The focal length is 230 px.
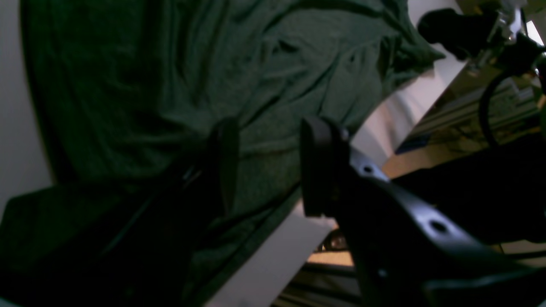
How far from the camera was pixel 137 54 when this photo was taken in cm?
18.5

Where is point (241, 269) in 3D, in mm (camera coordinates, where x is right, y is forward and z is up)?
(-27, 175, -86)

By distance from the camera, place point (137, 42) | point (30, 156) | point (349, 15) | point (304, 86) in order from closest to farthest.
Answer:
point (30, 156), point (137, 42), point (304, 86), point (349, 15)

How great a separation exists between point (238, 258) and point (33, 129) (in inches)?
6.18

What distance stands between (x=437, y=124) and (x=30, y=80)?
93.0 cm

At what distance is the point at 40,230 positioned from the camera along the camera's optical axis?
12.8 centimetres

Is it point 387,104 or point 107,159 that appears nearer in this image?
point 107,159

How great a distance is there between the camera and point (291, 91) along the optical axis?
259 mm

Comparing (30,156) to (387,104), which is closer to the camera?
(30,156)

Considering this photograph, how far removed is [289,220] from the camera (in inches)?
8.19

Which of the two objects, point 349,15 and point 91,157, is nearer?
point 91,157

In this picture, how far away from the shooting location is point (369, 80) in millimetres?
343

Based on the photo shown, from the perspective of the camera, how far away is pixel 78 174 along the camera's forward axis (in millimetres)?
143

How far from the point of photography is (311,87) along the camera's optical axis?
0.281 metres

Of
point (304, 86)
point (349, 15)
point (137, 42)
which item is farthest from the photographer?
point (349, 15)

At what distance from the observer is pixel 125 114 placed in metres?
0.167

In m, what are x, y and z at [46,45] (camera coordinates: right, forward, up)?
(-0.160, 0.157, 0.077)

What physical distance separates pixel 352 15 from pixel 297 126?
27.0cm

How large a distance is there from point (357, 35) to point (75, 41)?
1.191ft

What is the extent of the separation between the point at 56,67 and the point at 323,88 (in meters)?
0.247

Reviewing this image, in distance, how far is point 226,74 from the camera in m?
0.222

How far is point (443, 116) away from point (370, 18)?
503 mm

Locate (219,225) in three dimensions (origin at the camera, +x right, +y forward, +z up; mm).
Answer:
(-45, 177, -53)
